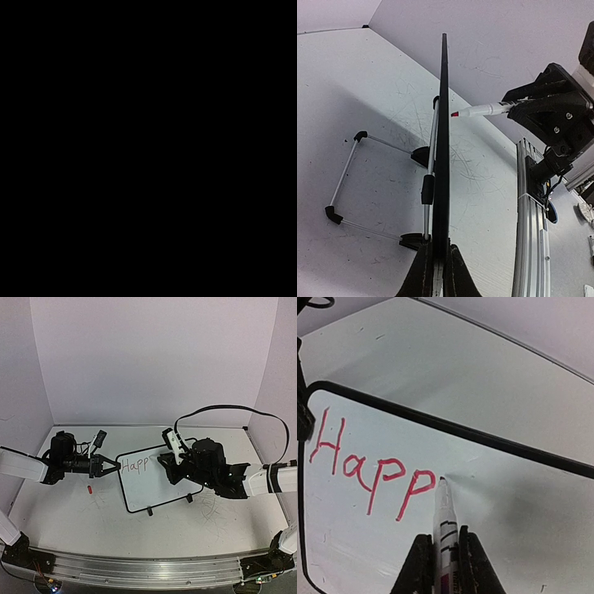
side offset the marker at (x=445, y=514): left 2 millimeters
